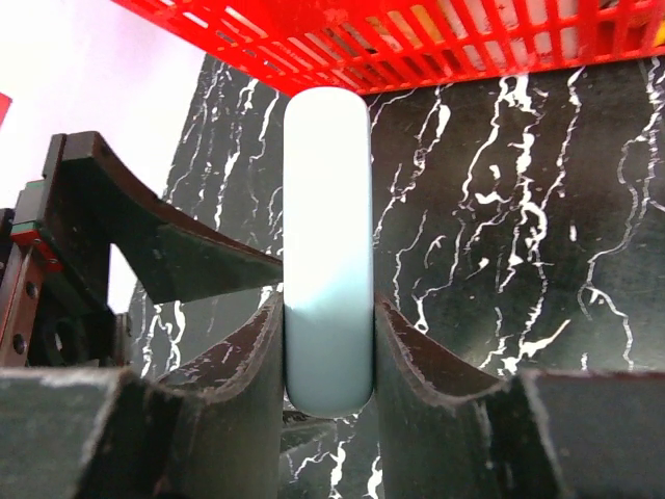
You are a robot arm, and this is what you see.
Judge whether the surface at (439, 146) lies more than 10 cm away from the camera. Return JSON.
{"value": true}
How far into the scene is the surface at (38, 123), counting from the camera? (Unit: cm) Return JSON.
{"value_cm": 43}
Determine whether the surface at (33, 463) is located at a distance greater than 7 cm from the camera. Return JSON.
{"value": false}
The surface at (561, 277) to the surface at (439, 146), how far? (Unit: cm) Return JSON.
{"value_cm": 14}
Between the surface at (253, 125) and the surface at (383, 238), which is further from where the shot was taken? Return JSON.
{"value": "surface at (253, 125)"}
